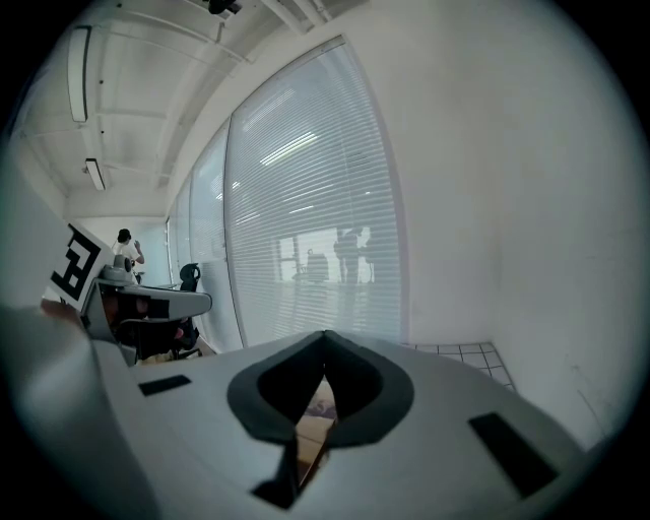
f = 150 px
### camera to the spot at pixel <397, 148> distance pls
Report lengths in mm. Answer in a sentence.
The distance from the camera to the spot at pixel <397, 148> is 392mm.

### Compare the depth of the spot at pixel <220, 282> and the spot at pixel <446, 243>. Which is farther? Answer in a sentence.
Checking the spot at pixel <220, 282> against the spot at pixel <446, 243>, the farther from the camera turns out to be the spot at pixel <220, 282>.

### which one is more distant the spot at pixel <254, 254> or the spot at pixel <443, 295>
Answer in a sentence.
For the spot at pixel <254, 254> versus the spot at pixel <443, 295>, the deeper object is the spot at pixel <254, 254>.

